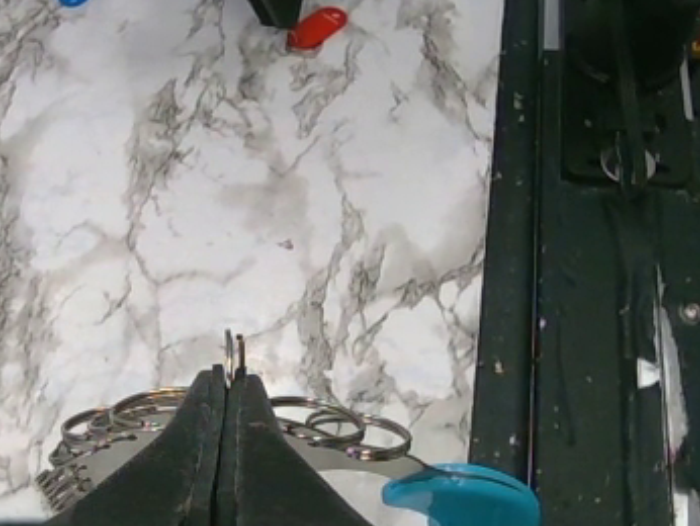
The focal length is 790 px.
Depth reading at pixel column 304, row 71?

52.2cm.

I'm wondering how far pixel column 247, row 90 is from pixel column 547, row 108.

18.8cm.

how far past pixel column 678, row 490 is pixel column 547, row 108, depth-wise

13.7cm.

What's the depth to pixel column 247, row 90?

51.2cm.

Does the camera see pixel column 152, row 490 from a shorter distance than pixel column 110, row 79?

Yes.

